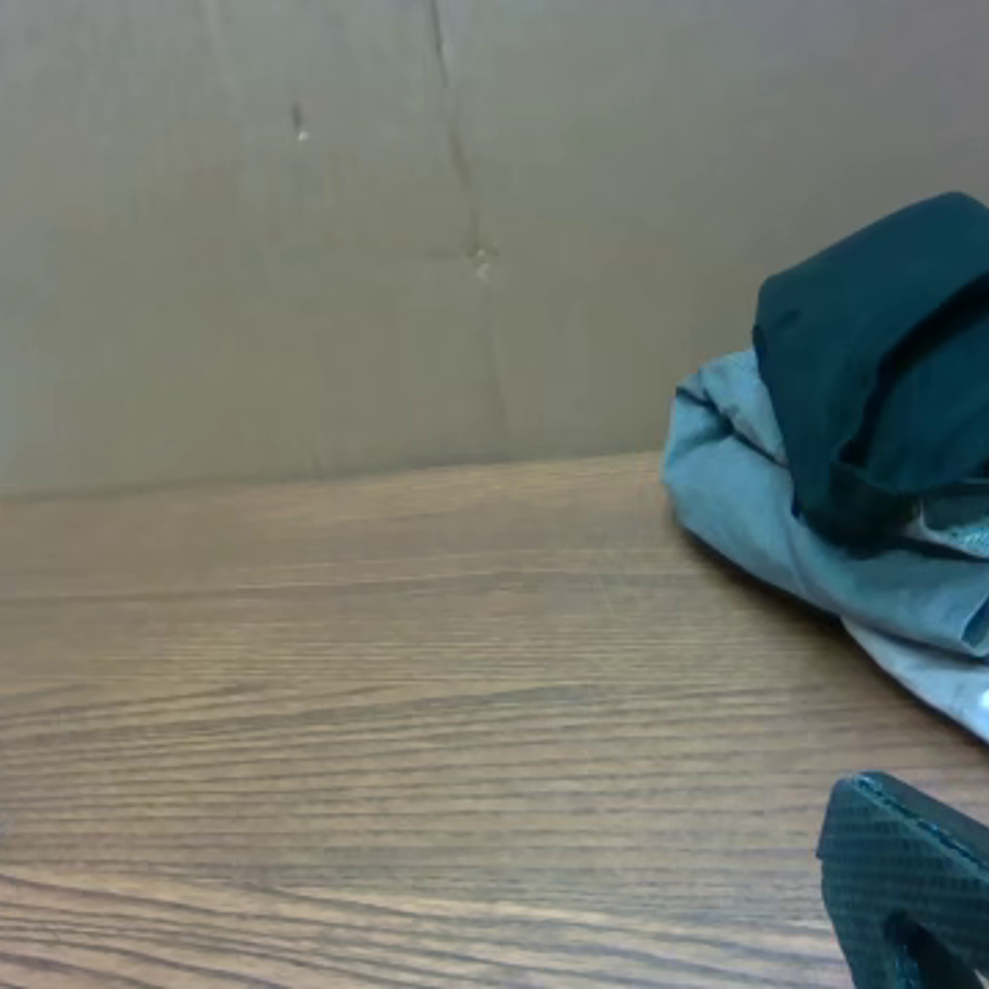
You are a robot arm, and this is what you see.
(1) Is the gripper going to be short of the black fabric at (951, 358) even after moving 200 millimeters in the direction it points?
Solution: yes
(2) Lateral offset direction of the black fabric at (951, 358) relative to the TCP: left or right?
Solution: right
